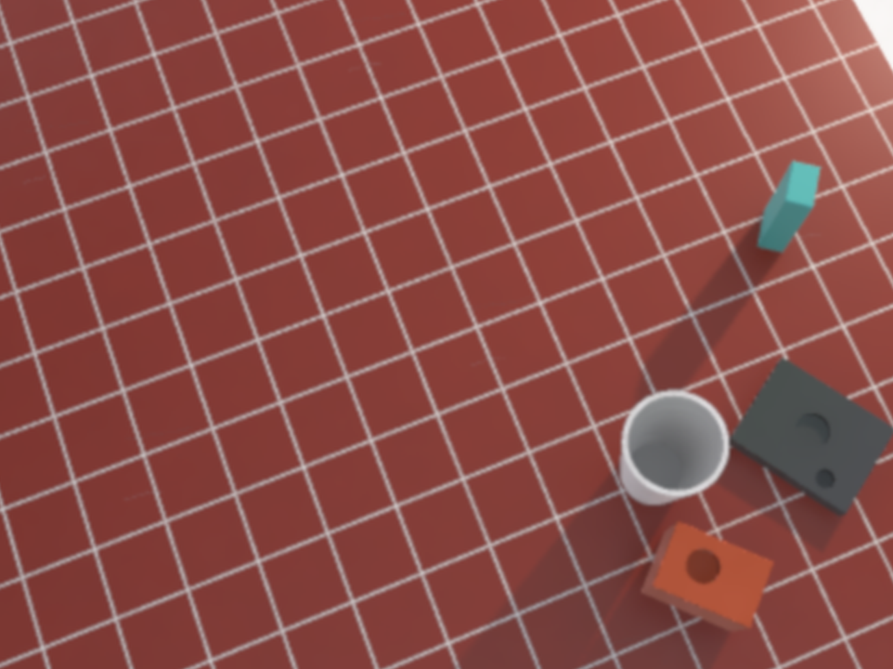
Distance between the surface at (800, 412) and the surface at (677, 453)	9 cm
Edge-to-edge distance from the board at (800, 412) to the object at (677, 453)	3 cm
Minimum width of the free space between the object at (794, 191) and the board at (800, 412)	9 cm
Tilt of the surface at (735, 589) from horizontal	0 degrees
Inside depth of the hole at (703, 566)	1 cm
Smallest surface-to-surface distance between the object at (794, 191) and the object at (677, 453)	16 cm
